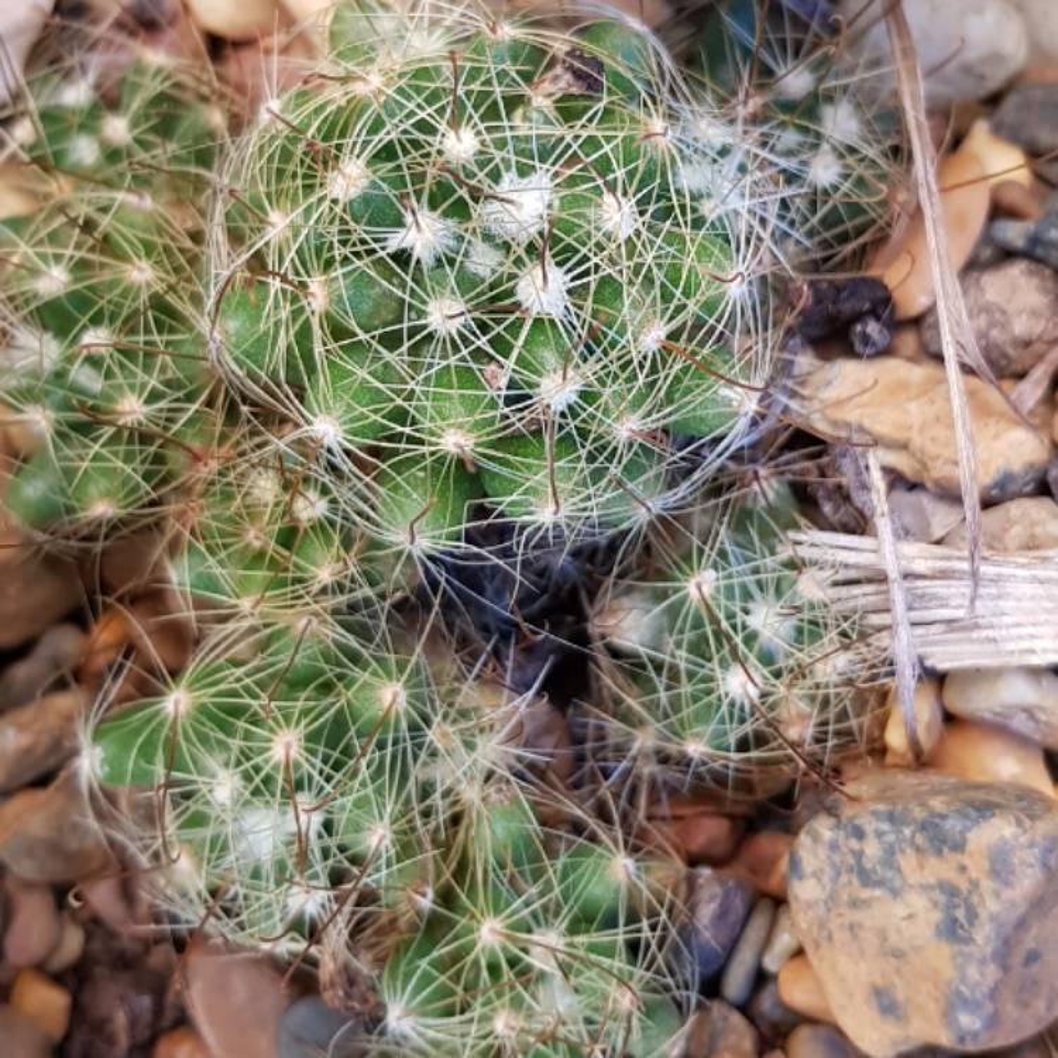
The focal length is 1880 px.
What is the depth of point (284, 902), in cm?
16.7
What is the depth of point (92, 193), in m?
0.172
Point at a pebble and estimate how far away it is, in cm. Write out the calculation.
Pixel: (955, 226)
Opposite edges: (895, 315), (979, 158)
Span in the image = √((979 − 895)² + (315 − 158)²) = 178 px
Actual span ≈ 1.7 cm
Depth = focal length × actual span / span in the image = 1880 × 1.7 / 178 = 18.0 cm
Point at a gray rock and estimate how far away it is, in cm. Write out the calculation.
Pixel: (714, 921)
Opposite edges: (700, 986), (724, 875)
Span in the image = √((724 − 700)² + (986 − 875)²) = 114 px
Actual span ≈ 1.1 cm
Depth = focal length × actual span / span in the image = 1880 × 1.1 / 114 = 18.1 cm
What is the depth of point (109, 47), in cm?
18.7
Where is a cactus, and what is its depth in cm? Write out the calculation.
Pixel: (728, 655)
Opposite edges: (722, 787), (739, 494)
Span in the image = √((739 − 722)² + (787 − 494)²) = 293 px
Actual span ≈ 2.7 cm
Depth = focal length × actual span / span in the image = 1880 × 2.7 / 293 = 17.3 cm
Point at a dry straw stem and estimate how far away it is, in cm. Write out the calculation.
Pixel: (895, 604)
Opposite edges: (872, 449), (917, 756)
Span in the image = √((917 − 872)² + (756 − 449)²) = 310 px
Actual span ≈ 2.8 cm
Depth = focal length × actual span / span in the image = 1880 × 2.8 / 310 = 17.0 cm
